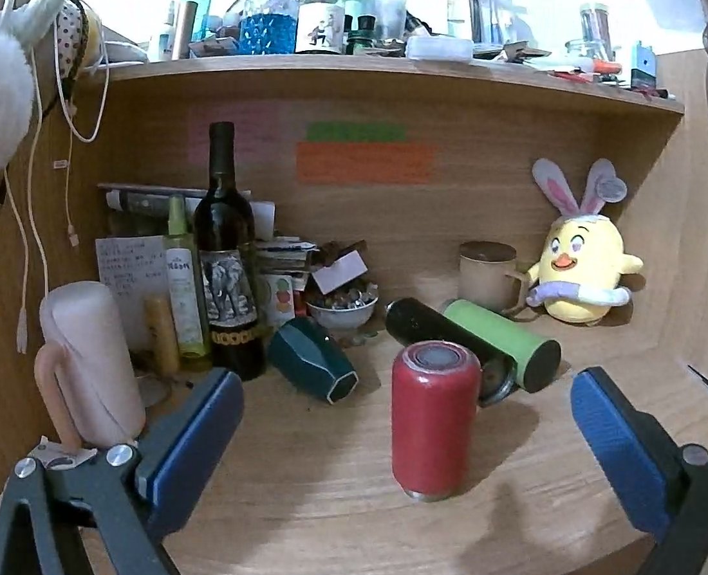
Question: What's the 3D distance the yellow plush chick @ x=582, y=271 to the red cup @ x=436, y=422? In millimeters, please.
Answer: 412 millimeters

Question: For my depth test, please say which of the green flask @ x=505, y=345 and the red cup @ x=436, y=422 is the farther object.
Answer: The green flask

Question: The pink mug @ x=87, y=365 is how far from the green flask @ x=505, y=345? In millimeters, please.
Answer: 432 millimeters

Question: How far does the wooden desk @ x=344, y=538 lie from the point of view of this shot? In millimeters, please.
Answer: 252 millimeters

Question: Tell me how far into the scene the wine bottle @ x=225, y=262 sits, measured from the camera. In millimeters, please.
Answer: 408 millimeters

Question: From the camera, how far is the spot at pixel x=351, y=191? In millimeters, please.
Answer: 594 millimeters

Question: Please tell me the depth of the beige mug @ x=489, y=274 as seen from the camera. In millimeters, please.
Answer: 559 millimeters

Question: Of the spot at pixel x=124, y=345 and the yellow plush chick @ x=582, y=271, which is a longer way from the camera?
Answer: The yellow plush chick @ x=582, y=271

